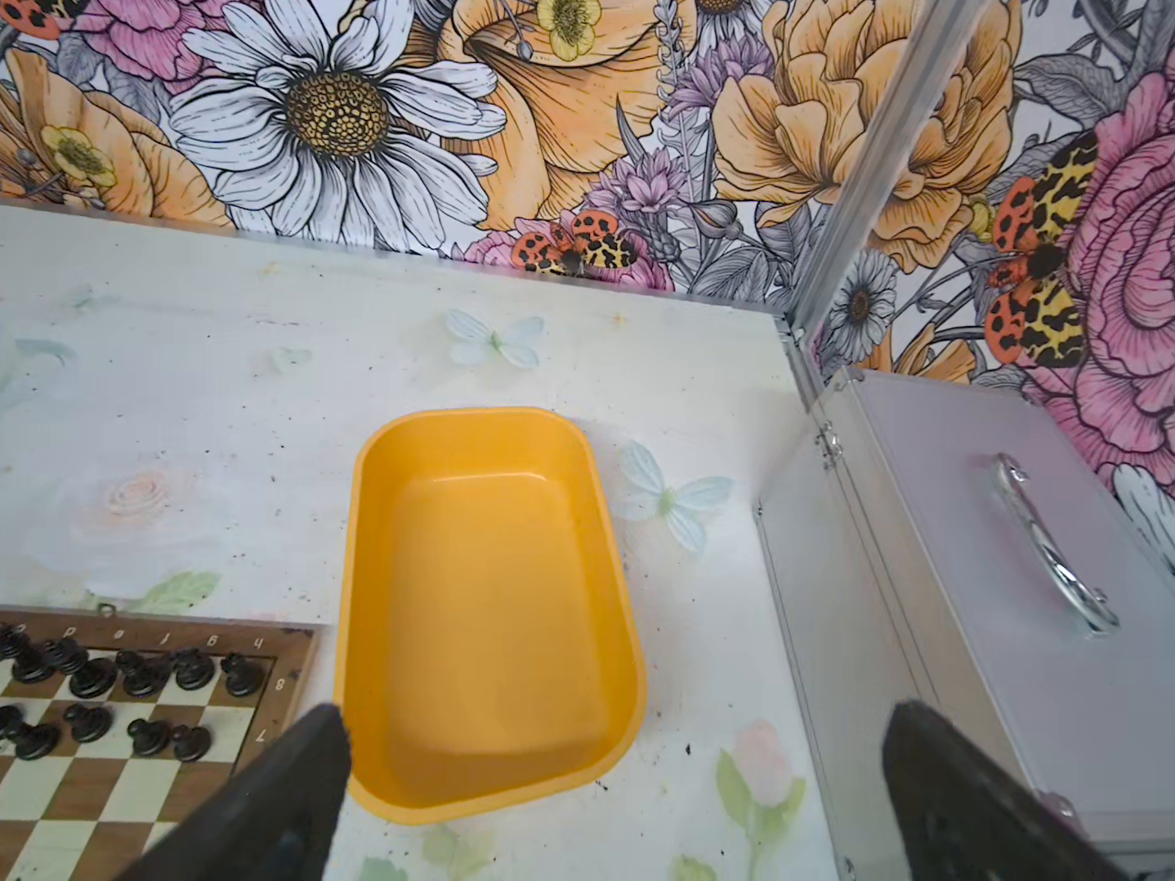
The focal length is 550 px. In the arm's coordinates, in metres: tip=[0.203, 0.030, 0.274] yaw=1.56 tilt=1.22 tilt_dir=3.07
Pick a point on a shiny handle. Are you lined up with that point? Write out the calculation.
Shiny handle: at (1052, 547)
Going straight down, the gripper lands: below the image
Gap right in the image ≈ 0.248 m
Gap up in the image ≈ 0.118 m
Image right, in the arm's axes = (cos(yaw), sin(yaw)) = (cos(1.56), sin(1.56)) = (0.011, 1.000)
Image up, in the arm's axes = (-sin(yaw), cos(yaw)) = (-1.000, 0.011)
Move = gap right × image right + gap up × image up = 0.248 × (0.011, 1.000) + 0.118 × (-1.000, 0.011) = (-0.115, 0.249) m
Target = tip + move = (0.203, 0.030) + (-0.115, 0.249) = (0.088, 0.279) m
Distance to move = √((-0.115)² + 0.249²) = 0.274 m
Lined up (within 0.02 m)? 0.274 ≥ 0.02, so no
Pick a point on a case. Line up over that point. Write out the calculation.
Case: at (944, 512)
Going straight down, the gripper lands: below the image
Gap right in the image ≈ 0.208 m
Gap up in the image ≈ 0.143 m
Image right, in the arm's axes = (cos(yaw), sin(yaw)) = (cos(1.56), sin(1.56)) = (0.011, 1.000)
Image up, in the arm's axes = (-sin(yaw), cos(yaw)) = (-1.000, 0.011)
Move = gap right × image right + gap up × image up = 0.208 × (0.011, 1.000) + 0.143 × (-1.000, 0.011) = (-0.141, 0.210) m
Target = tip + move = (0.203, 0.030) + (-0.141, 0.210) = (0.062, 0.240) m
Distance to move = √((-0.141)² + 0.210²) = 0.253 m
Lined up before the move (within 0.02 m)? 0.253 ≥ 0.02, so no
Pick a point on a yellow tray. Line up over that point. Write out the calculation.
Yellow tray: at (494, 605)
Going straight down, the gripper lands: below the image
Gap right in the image ≈ -0.034 m
Gap up in the image ≈ 0.147 m
Image right, in the arm's axes = (cos(yaw), sin(yaw)) = (cos(1.56), sin(1.56)) = (0.011, 1.000)
Image up, in the arm's axes = (-sin(yaw), cos(yaw)) = (-1.000, 0.011)
Move = gap right × image right + gap up × image up = -0.034 × (0.011, 1.000) + 0.147 × (-1.000, 0.011) = (-0.147, -0.032) m
Target = tip + move = (0.203, 0.030) + (-0.147, -0.032) = (0.056, -0.002) m
Distance to move = √((-0.147)² + (-0.032)²) = 0.150 m
Lined up before the move (within 0.02 m)? 0.150 ≥ 0.02, so no
